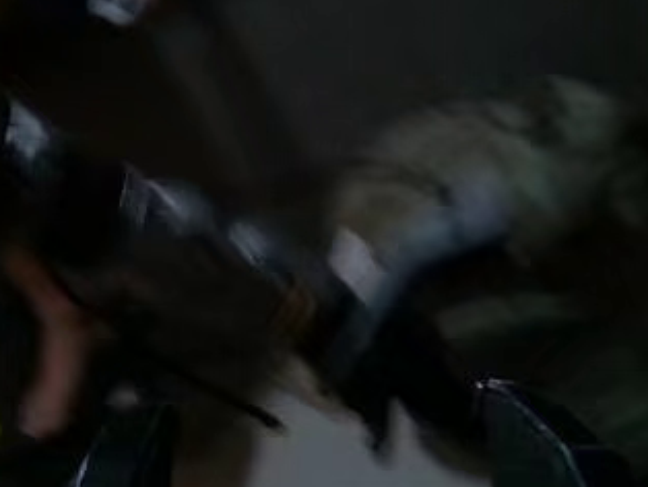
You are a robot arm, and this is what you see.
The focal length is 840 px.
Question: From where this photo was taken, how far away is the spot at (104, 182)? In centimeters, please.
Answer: It's roughly 36.9 cm from the lens.

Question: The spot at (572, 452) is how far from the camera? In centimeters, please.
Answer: It's roughly 9.1 cm from the lens.

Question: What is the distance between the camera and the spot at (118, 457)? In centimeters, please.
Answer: Depth: 8.9 cm.

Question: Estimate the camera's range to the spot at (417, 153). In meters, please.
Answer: The depth is 0.959 m.

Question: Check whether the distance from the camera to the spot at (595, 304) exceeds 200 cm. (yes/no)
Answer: no

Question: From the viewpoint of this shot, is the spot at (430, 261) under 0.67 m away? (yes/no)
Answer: yes

